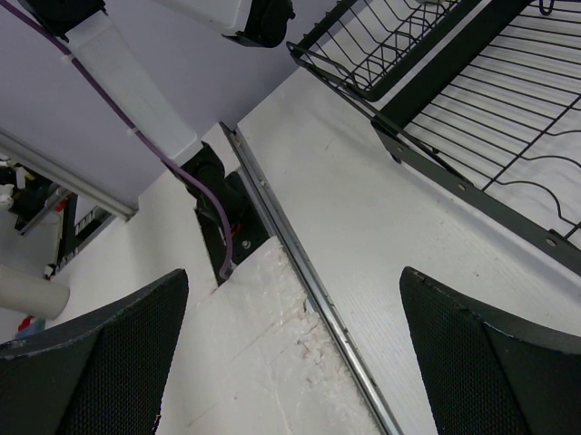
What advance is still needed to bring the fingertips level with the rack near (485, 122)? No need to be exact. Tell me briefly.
28cm ahead.

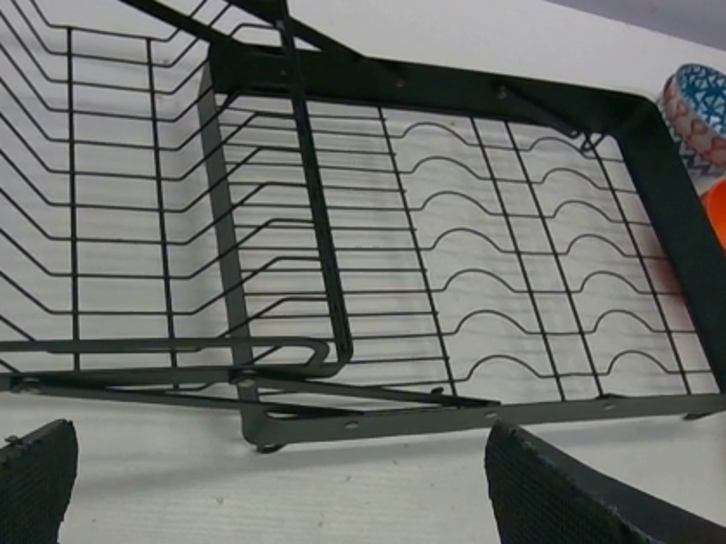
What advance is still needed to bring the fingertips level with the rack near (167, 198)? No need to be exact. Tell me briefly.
33cm ahead.

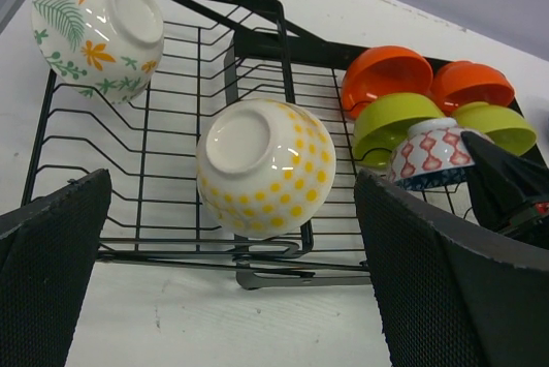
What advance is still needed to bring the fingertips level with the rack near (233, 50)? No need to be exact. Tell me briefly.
29cm ahead.

